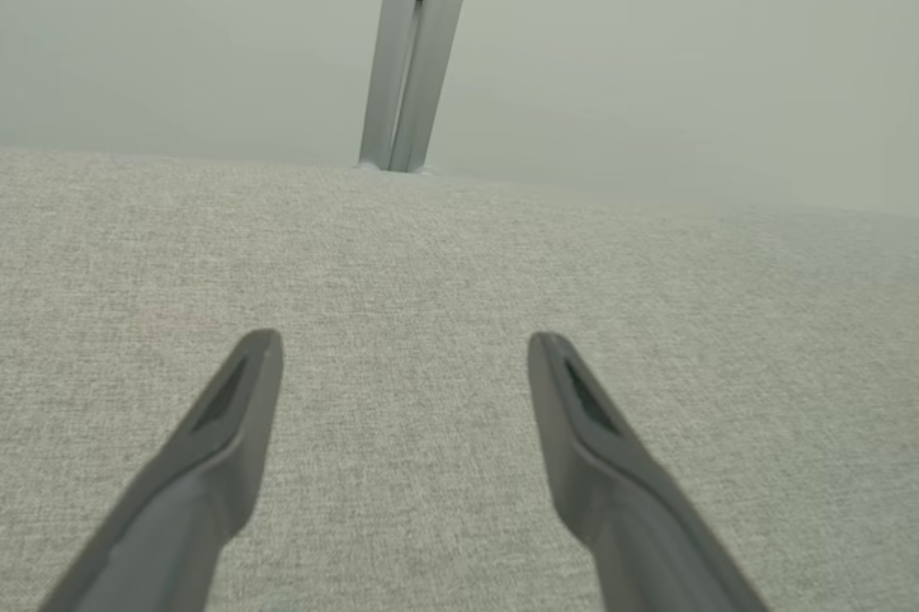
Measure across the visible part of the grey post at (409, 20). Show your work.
True size ≈ 7.6 cm
Endpoints: (380, 15), (456, 28)
Apparent size = sqrt((456 - 380)^2 + (28 - 15)^2) = 77 px
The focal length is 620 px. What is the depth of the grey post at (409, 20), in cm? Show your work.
Distance from the camera = focal length * true size / apparent size = 620 * 7.6 / 77 = 61.2 cm
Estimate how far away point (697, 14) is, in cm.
63.8
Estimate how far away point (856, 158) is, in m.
0.79
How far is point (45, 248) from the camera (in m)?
0.24
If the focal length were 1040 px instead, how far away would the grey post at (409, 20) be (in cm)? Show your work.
Distance from the camera = focal length * true size / apparent size = 1040 * 7.6 / 77 = 102.6 cm
